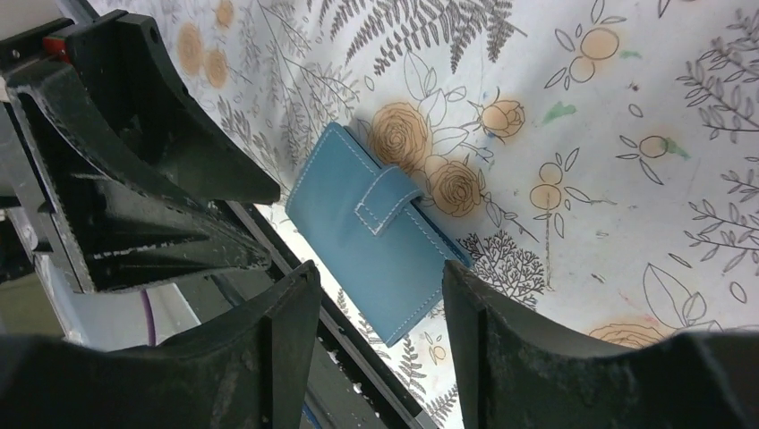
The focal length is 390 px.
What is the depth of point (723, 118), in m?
0.13
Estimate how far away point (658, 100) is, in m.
0.14
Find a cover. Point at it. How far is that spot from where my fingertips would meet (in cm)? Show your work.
Where the fingertips would meet: at (381, 266), depth ≈ 14.9 cm
Cover: at (376, 240), depth ≈ 19.5 cm
Ahead = object depth - fingertip depth = 19.5 - 14.9 = 4.6 cm
Right of the fingertips ≈ -0.3 cm
Down from the fingertips ≈ -0.7 cm
Total distance = sqrt(ahead^2 + right^2 + down^2) = sqrt(4.6^2 + (-0.3)^2 + (-0.7)^2) = 4.7 cm
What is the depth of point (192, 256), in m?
0.19
